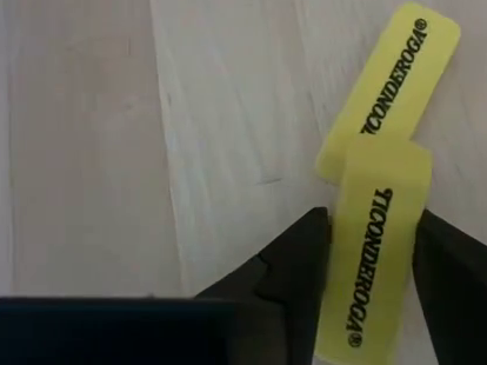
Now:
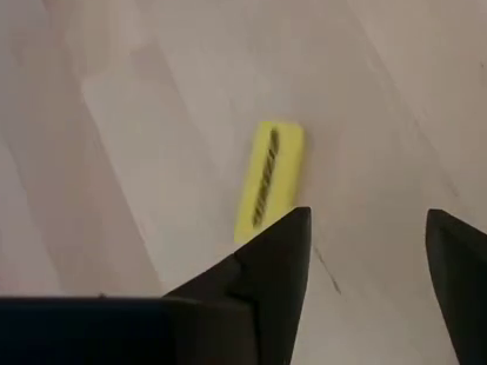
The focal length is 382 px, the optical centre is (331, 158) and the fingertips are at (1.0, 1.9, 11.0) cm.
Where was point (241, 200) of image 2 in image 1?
[343, 109]
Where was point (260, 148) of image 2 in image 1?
[392, 42]
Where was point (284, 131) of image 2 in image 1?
[434, 23]
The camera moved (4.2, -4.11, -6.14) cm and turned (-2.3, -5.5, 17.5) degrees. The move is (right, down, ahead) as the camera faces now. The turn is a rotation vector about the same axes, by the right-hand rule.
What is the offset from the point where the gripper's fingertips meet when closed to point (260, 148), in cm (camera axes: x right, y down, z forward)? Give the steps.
Same point in image 1: (392, 42)
Lens distortion: small
Without the rotation = (392, 42) rotated by (2.3, 5.5, -17.5) degrees = (389, 4)
Shift in y = 4 − 148 = -144 px
Pixels from centre = 4 − 158 = -154 px
Depth = (focal length × move down − pixels from centre × move ahead) / shift = (382 × (-4.11) − (-154) × (-6.14)) / (-144) = (-1570.02 − 945.56) / (-144) = -2515.58 / (-144) = 17.5 cm
Right of the camera = (x − centre x) × depth / focal length = (260 − 331) × 17.5 / 382 = -3.3 cm
Down from the camera = (y − centre y) × depth / focal length = (148 − 158) × 17.5 / 382 = -0.5 cm
From the fingertips = (right, down, depth) − fingertips = (-3.3, -0.5, 17.5) − (1.0, 1.9, 11.0) = (-4.3, -2.4, 6.5) cm
Would closing now pinch that exact spot? no
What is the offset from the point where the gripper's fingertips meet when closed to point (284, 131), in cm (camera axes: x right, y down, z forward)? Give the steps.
Same point in image 1: (434, 23)
Lens distortion: small
Without the rotation = (434, 23) rotated by (2.3, 5.5, -17.5) degrees = (426, -30)
Shift in y = -30 − 131 = -161 px
Pixels from centre = -30 − 158 = -188 px
Depth = (focal length × move down − pixels from centre × move ahead) / shift = (382 × (-4.11) − (-188) × (-6.14)) / (-161) = (-1570.02 − 1154.32) / (-161) = -2724.34 / (-161) = 16.9 cm
Right of the camera = (x − centre x) × depth / focal length = (284 − 331) × 16.9 / 382 = -2.1 cm
Down from the camera = (y − centre y) × depth / focal length = (131 − 158) × 16.9 / 382 = -1.2 cm
From the fingertips = (right, down, depth) − fingertips = (-2.1, -1.2, 16.9) − (1.0, 1.9, 11.0) = (-3.1, -3.1, 5.9) cm
Would closing now pinch that exact spot? no
